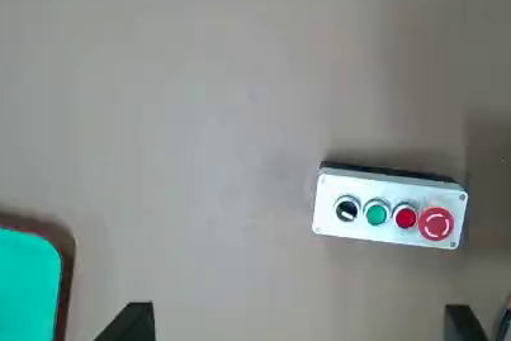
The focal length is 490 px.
### Teleop check — nudging the hand 56cm forward, would it still be short of the control box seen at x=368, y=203?
no

### What left-right shift would put the TCP in line with the control box? Roughly is fine.
5cm right

